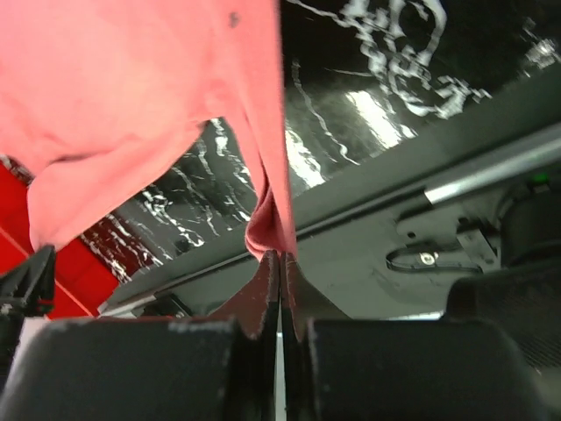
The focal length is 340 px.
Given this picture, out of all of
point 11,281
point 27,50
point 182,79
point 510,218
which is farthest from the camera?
point 11,281

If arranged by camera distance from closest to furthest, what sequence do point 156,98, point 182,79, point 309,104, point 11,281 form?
point 309,104, point 182,79, point 156,98, point 11,281

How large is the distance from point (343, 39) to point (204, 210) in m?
0.241

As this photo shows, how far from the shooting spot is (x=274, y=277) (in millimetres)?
112

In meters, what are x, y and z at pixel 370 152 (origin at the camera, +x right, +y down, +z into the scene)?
(0.064, -0.046, 0.254)

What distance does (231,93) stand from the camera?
269 mm

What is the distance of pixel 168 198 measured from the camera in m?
0.408

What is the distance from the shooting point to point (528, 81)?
185 mm

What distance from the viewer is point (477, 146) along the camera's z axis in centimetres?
22.4

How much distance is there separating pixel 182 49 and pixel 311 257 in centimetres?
22.0

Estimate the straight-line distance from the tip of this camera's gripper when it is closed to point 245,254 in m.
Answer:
0.263

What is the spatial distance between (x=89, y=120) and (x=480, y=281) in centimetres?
39.5

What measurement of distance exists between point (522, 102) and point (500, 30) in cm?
4.3

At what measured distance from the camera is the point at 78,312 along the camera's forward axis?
58.0cm

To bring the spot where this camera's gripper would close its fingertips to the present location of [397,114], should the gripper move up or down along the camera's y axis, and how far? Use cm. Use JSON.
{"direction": "up", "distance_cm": 8.6}

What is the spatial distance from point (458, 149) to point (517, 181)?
0.041 meters

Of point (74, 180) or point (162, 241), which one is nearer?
point (74, 180)

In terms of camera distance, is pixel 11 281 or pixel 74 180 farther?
pixel 11 281

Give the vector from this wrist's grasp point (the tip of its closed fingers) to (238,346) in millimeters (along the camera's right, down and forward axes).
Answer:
(-3, -4, -110)

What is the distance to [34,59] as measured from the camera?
35.7 cm

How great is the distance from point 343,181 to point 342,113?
0.193 ft

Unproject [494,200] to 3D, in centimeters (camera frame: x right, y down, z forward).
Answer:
(13.7, -0.9, 22.1)

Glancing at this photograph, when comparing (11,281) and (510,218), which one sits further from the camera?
(11,281)

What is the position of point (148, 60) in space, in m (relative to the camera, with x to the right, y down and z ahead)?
(-0.116, -0.132, 0.293)

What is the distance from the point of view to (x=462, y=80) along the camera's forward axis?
0.199m

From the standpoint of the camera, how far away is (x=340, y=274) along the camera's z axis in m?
0.344

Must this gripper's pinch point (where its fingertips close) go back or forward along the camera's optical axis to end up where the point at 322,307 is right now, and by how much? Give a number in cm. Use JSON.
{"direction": "back", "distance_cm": 6.2}
